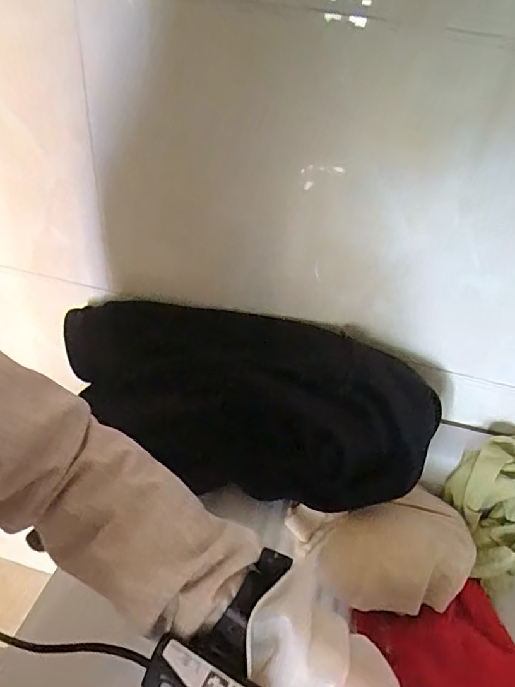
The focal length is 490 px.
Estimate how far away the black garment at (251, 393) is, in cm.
51.8
